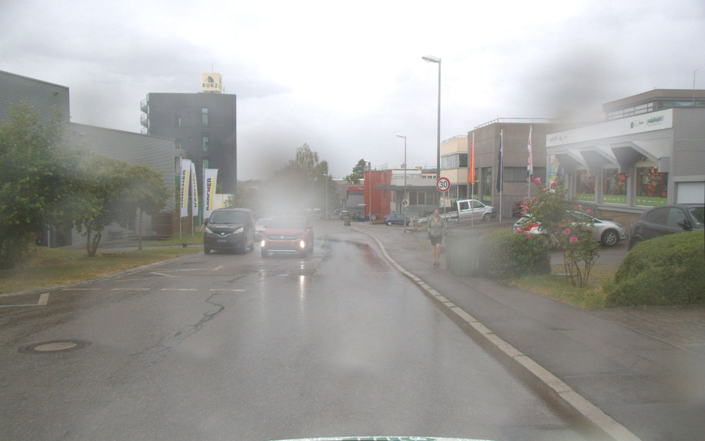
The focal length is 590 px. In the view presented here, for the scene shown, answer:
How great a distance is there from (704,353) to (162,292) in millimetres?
9570

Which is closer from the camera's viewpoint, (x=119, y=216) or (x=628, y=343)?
(x=628, y=343)

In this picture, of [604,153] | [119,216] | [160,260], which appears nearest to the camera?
[160,260]

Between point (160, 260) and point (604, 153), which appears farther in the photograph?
point (604, 153)

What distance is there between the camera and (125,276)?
15093mm

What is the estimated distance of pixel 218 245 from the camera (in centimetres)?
2382

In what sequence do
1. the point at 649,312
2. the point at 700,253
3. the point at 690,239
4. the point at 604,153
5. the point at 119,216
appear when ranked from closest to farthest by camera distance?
the point at 649,312, the point at 700,253, the point at 690,239, the point at 119,216, the point at 604,153

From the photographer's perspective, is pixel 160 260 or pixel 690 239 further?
pixel 160 260

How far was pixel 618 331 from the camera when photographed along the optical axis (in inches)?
288

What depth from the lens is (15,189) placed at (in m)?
13.0

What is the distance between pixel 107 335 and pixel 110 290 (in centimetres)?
468

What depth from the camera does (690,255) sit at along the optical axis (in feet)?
30.4

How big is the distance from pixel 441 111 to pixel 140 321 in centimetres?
1826

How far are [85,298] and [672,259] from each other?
1024 centimetres

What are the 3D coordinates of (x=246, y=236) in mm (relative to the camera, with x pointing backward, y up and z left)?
(-23986, -769, 4517)

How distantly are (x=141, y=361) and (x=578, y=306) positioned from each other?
20.8 feet

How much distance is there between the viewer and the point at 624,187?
108 feet

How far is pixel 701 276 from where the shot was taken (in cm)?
910

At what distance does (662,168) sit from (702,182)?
216cm

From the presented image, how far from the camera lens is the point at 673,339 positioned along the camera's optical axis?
6.79 meters

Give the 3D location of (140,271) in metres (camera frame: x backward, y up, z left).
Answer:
(-16.85, -1.48, 6.19)

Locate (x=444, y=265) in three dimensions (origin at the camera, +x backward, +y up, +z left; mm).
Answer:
(-17988, -1389, -2628)

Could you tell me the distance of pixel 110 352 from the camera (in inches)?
265
